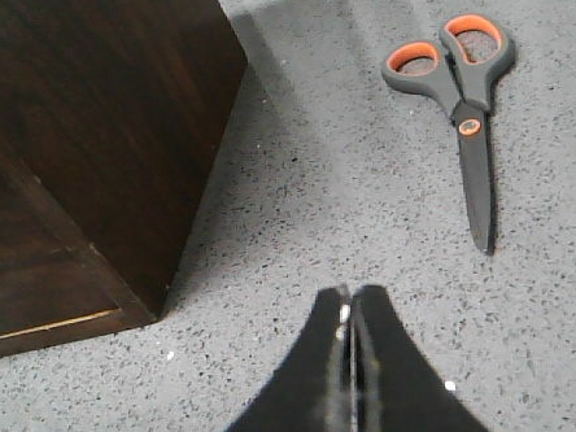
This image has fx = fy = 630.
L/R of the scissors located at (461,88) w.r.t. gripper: right
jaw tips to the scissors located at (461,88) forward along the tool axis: 25.7 cm
